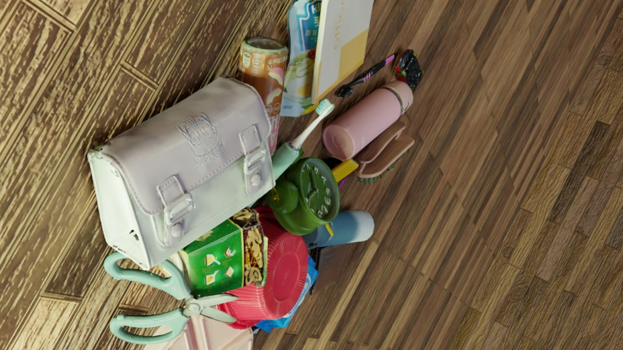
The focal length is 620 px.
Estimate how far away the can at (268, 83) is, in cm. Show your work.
Edge pixels: (282, 42), (269, 151)
Actual size parallel to the image plane ≈ 13.8 cm
Size in the image = √((282 − 269)² + (151 − 42)²) = 110 px
Distance = focal length × actual size / size in the image = 620 × 13.8 / 110 = 77.8 cm
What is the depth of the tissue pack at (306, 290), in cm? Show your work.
Edge pixels: (313, 259), (257, 330)
Actual size parallel to the image plane ≈ 15.6 cm
Size in the image = √((313 − 257)² + (330 − 259)²) = 90 px
Distance = focal length × actual size / size in the image = 620 × 15.6 / 90 = 107.5 cm
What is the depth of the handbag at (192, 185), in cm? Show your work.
Edge pixels: (99, 218), (270, 122)
Actual size parallel to the image plane ≈ 22.0 cm
Size in the image = √((270 − 99)² + (218 − 122)²) = 196 px
Distance = focal length × actual size / size in the image = 620 × 22.0 / 196 = 69.6 cm
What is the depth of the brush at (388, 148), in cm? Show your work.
Edge pixels: (356, 173), (406, 127)
Actual size parallel to the image plane ≈ 12.7 cm
Size in the image = √((406 − 356)² + (173 − 127)²) = 68 px
Distance = focal length × actual size / size in the image = 620 × 12.7 / 68 = 115.8 cm
